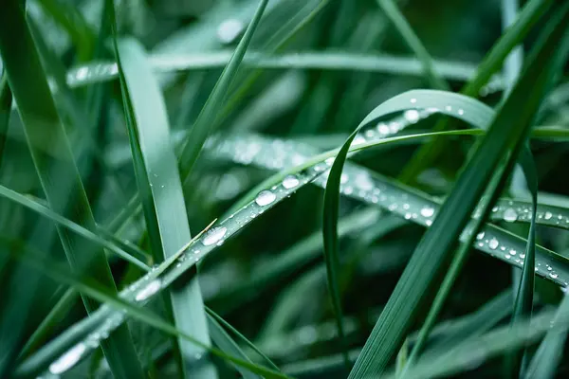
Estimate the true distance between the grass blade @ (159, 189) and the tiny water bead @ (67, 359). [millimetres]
around 35 mm
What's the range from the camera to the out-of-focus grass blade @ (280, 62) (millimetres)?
around 209 mm
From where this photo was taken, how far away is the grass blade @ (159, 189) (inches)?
around 6 in
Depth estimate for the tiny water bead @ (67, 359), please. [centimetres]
around 13 cm
